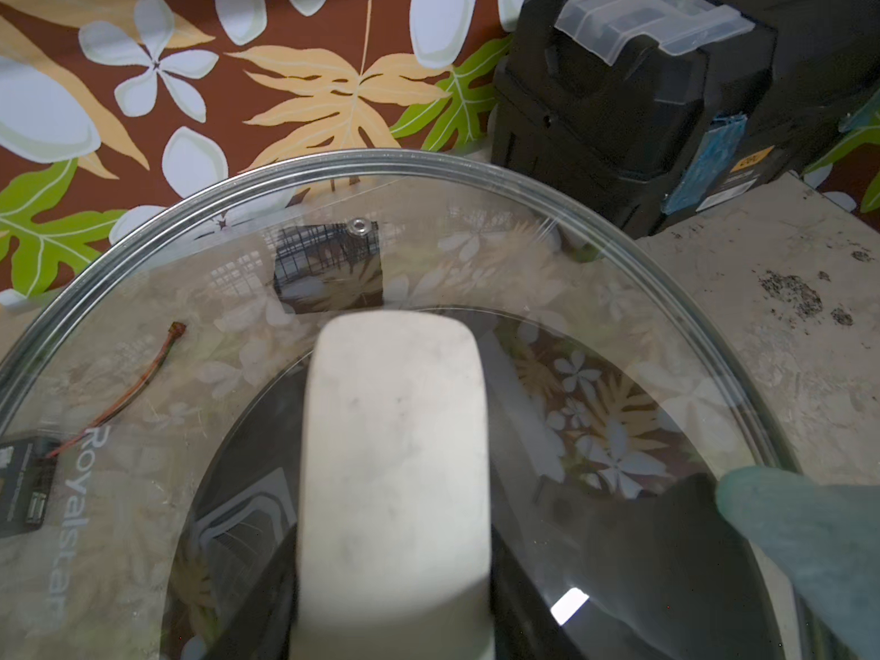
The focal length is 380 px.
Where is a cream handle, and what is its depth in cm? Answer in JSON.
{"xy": [393, 467], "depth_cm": 7.4}
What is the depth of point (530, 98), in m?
0.37
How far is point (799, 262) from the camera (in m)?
0.41
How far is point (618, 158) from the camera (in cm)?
31.0
